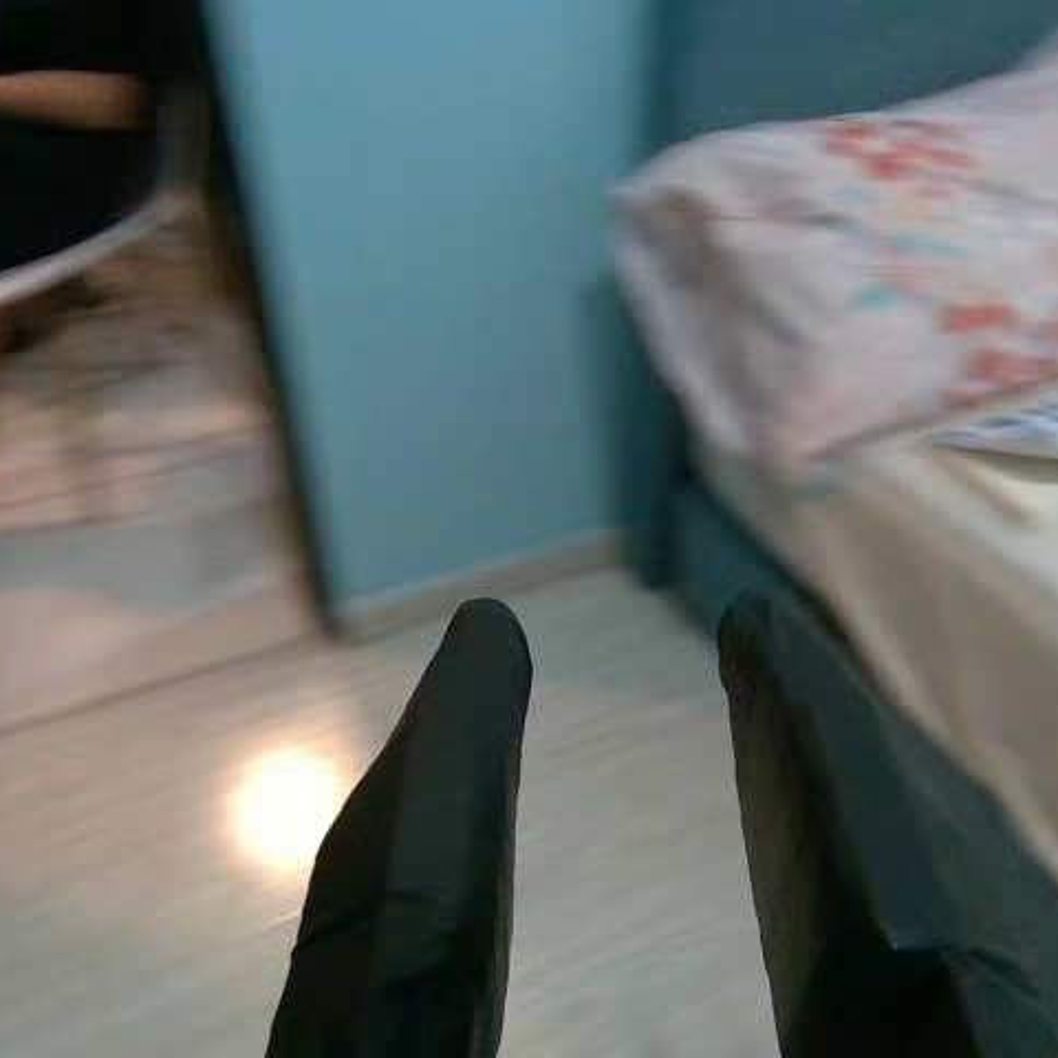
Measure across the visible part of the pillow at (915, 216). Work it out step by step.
True span ≈ 31.3 cm
Opposite edges: (880, 114), (978, 399)
Span in pixels = √((978 - 880)² + (399 - 114)²) = 301 px
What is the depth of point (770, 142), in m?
0.871
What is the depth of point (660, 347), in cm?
94.8
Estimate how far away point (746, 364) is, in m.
0.890
